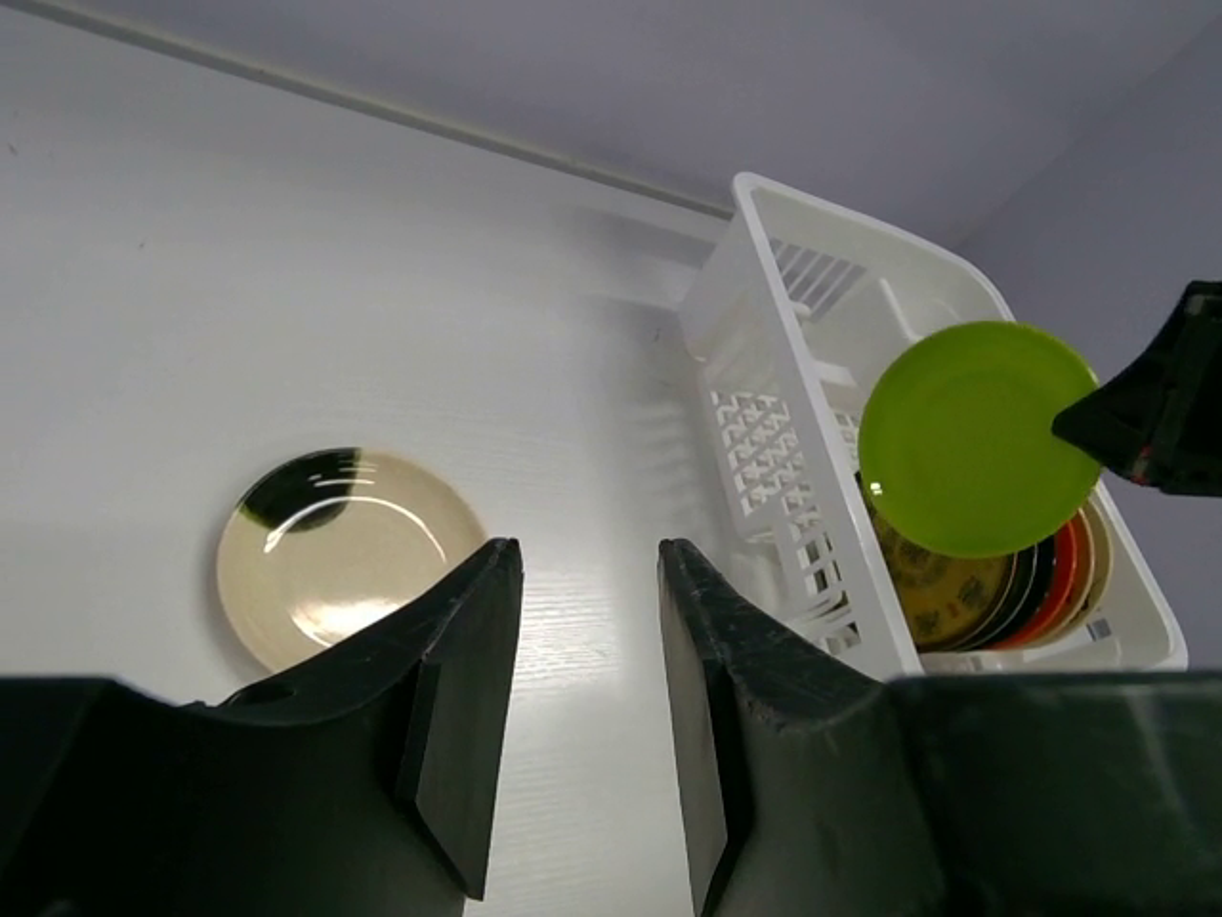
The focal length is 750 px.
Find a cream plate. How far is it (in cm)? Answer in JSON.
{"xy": [344, 554], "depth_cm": 42.3}
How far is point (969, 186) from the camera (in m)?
0.90
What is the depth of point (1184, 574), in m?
0.74
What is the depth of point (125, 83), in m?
0.52
